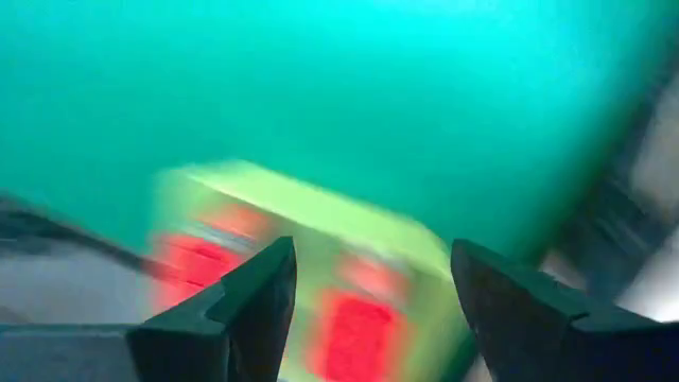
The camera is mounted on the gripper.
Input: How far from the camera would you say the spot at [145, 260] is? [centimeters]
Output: 30.4 cm or so.
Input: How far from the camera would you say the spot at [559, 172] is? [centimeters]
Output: 22.1 cm or so.
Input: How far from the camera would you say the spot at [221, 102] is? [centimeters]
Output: 23.9 cm or so.
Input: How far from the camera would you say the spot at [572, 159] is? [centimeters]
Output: 21.7 cm or so.
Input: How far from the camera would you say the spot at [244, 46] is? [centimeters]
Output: 22.3 cm or so.
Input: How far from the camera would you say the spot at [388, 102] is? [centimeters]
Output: 22.3 cm or so.
